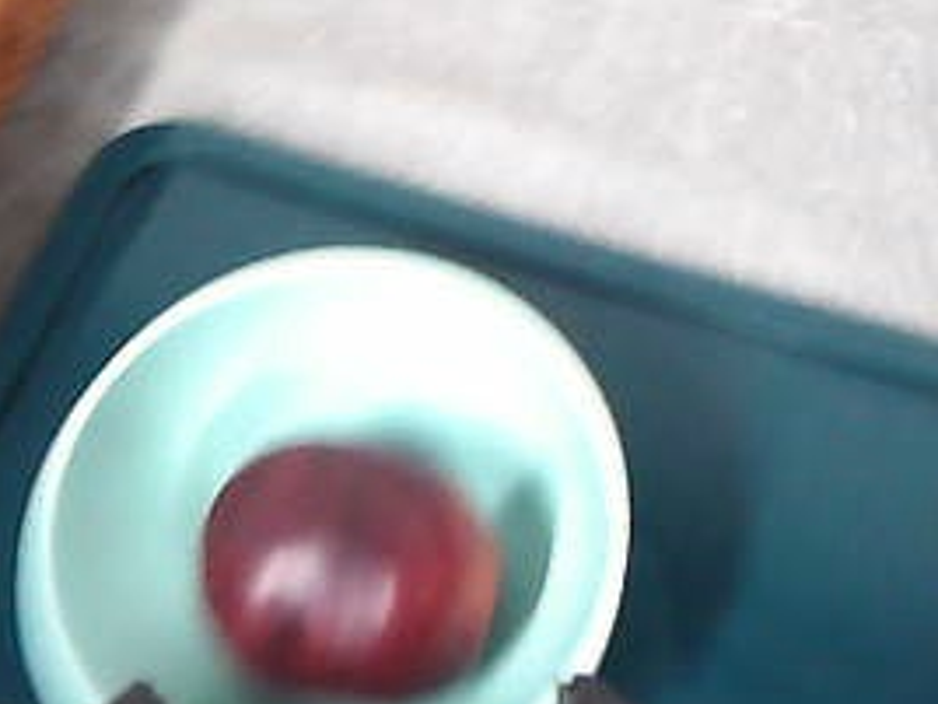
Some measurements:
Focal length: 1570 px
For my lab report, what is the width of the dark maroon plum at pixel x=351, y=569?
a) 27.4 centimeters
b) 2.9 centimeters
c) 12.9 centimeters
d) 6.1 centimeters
d) 6.1 centimeters
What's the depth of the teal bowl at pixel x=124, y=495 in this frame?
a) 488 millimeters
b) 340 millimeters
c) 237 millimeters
b) 340 millimeters
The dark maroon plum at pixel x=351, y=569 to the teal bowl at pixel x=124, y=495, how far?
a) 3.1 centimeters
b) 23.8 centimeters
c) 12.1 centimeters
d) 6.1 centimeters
d) 6.1 centimeters
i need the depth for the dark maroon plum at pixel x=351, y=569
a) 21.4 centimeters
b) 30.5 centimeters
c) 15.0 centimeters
b) 30.5 centimeters
